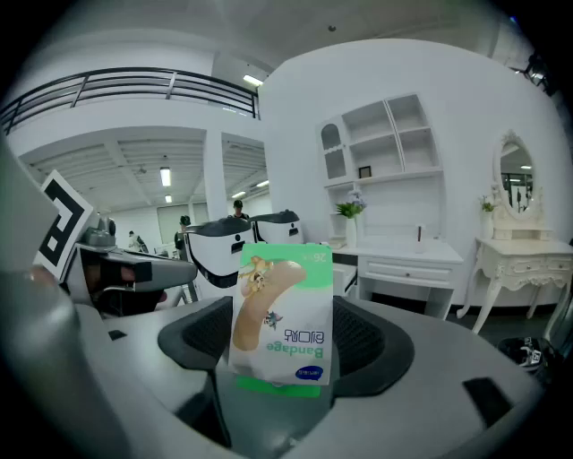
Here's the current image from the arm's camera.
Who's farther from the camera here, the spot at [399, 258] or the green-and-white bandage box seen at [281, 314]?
the spot at [399, 258]
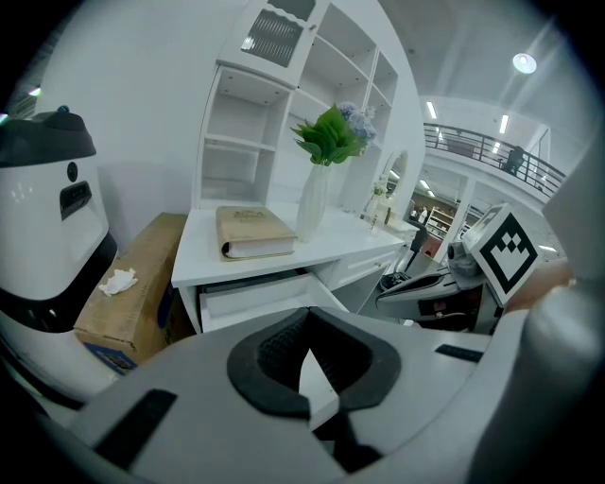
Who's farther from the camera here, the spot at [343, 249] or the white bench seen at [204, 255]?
the spot at [343, 249]
